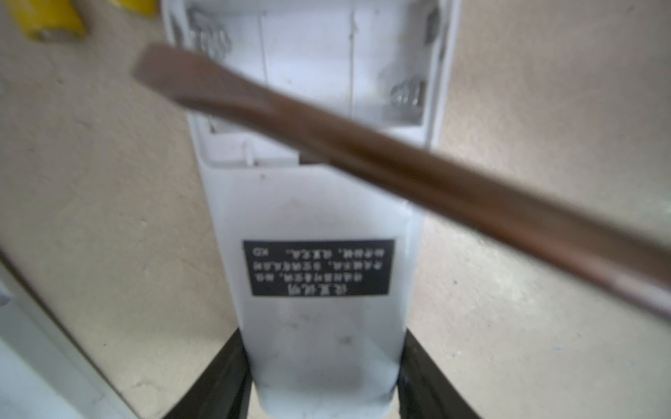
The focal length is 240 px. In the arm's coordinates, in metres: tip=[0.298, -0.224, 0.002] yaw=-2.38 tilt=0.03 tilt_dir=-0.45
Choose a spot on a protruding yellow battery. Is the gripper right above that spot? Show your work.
Protruding yellow battery: at (47, 19)
Where the gripper would land: (320, 338)
Gap right in the image ≈ -0.055 m
Gap up in the image ≈ 0.098 m
Image right, in the arm's axes = (cos(yaw), sin(yaw)) = (cos(-2.38), sin(-2.38)) = (-0.724, -0.690)
Image up, in the arm's axes = (-sin(yaw), cos(yaw)) = (0.690, -0.724)
Move = gap right · image right + gap up · image up = -0.055 · (-0.724, -0.690) + 0.098 · (0.690, -0.724) = (0.107, -0.033) m
Goal = tip + move = (0.298, -0.224) + (0.107, -0.033) = (0.405, -0.257) m
Length of the move = √(0.107² + (-0.033)²) = 0.112 m
Lined up (within 0.02 m)? 0.112 ≥ 0.02, so no
